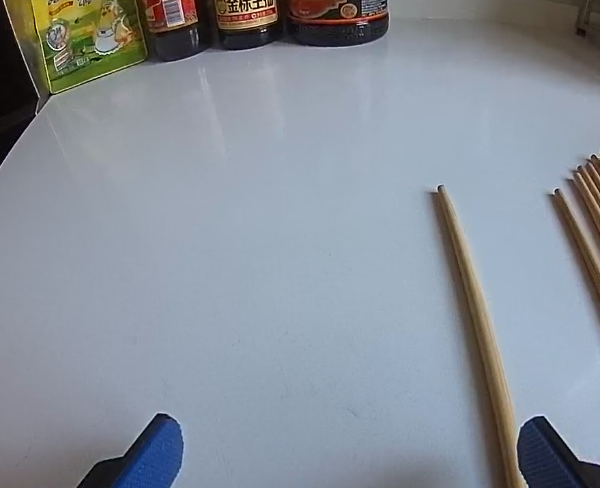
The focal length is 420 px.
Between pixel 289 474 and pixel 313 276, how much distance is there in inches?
3.30

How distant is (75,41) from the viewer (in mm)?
379

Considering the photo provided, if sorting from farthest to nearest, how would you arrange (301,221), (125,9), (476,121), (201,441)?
1. (125,9)
2. (476,121)
3. (301,221)
4. (201,441)

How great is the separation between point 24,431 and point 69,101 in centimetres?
35.3

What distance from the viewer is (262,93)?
308 mm

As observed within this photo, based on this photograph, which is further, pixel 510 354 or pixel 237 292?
pixel 237 292

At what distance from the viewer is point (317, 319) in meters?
0.16

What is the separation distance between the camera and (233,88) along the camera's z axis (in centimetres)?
32.1

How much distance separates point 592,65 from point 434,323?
397 mm

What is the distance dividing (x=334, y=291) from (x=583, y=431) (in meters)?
0.12

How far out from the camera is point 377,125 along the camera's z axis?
259mm

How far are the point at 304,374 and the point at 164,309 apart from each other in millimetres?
70

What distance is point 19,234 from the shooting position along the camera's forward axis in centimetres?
23.3

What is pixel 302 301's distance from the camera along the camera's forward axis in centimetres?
17.0

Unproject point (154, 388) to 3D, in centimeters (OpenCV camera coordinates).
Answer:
(-5.8, 5.4, 15.0)

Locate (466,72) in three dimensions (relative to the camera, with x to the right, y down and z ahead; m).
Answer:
(0.136, -0.151, 0.315)

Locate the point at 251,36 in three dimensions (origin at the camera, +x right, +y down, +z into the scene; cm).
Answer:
(-5.2, -20.6, 37.7)

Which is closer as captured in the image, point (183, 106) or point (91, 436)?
point (91, 436)

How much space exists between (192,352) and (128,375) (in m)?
0.03

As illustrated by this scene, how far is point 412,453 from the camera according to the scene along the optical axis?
0.400 ft

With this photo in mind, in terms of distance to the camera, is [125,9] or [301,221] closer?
[301,221]

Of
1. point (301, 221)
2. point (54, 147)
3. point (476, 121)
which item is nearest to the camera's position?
point (301, 221)

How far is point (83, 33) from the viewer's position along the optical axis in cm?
37.6
